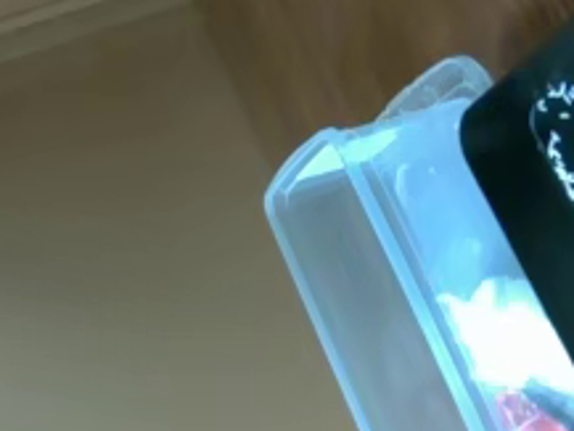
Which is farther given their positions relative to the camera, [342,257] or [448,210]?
[342,257]

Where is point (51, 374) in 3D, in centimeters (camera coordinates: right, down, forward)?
(-23.1, 15.5, 82.4)

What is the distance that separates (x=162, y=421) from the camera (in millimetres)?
839

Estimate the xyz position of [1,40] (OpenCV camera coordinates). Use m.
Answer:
(-0.308, -0.188, 0.883)

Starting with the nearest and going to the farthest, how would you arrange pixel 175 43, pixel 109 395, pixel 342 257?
1. pixel 342 257
2. pixel 109 395
3. pixel 175 43

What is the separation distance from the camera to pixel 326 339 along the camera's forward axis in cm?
64.4

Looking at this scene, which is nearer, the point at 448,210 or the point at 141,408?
the point at 448,210

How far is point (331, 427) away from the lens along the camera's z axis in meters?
0.878

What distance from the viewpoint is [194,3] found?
3.119 feet

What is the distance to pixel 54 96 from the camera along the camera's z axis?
2.908 ft

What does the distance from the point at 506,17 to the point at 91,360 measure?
52.7 cm

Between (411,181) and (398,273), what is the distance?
0.064 meters

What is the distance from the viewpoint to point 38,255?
84.6cm

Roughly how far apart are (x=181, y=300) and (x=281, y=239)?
25.3cm

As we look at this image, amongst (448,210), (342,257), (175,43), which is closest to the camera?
(448,210)

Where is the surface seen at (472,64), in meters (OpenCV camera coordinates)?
(0.111, -0.093, 0.542)

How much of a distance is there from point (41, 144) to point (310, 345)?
0.346 meters

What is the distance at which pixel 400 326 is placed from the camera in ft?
2.153

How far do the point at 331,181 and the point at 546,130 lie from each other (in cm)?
17.4

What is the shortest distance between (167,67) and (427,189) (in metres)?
0.423

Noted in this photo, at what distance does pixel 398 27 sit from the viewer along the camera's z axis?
60.3cm

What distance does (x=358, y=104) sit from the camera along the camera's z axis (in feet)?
2.302
